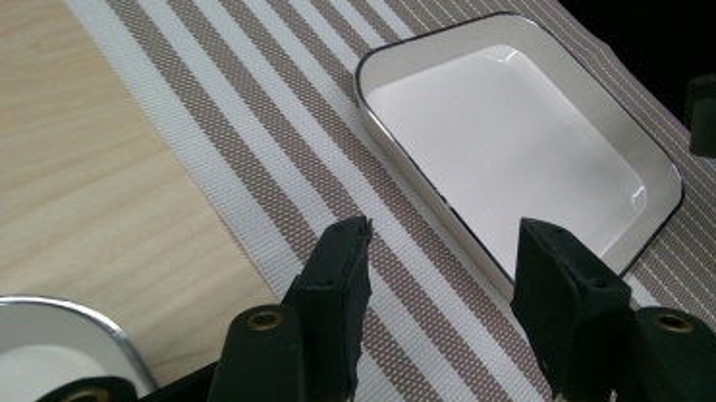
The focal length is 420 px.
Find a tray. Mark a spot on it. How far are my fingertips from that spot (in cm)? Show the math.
Where the fingertips would meet: at (447, 256), depth ≈ 11.2 cm
Tray: at (512, 142), depth ≈ 23.2 cm
Ahead = object depth - fingertip depth = 23.2 - 11.2 = 12.0 cm
Right of the fingertips ≈ 4.8 cm
Down from the fingertips ≈ -5.6 cm
Straight-line distance = sqrt(ahead^2 + right^2 + down^2) = sqrt(12.0^2 + 4.8^2 + (-5.6)^2) = 14.1 cm
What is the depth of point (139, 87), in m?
0.169
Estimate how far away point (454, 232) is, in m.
0.184
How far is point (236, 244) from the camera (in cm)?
15.4
